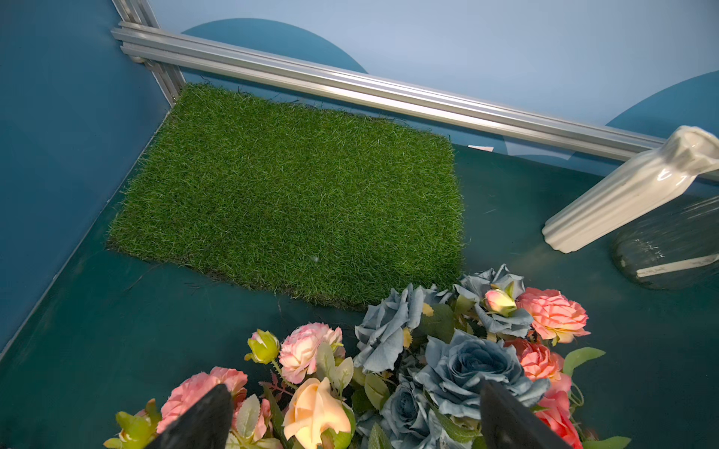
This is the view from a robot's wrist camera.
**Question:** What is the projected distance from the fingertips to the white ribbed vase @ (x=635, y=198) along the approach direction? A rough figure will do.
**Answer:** Roughly 21 centimeters.

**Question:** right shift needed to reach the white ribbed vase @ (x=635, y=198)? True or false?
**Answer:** True.

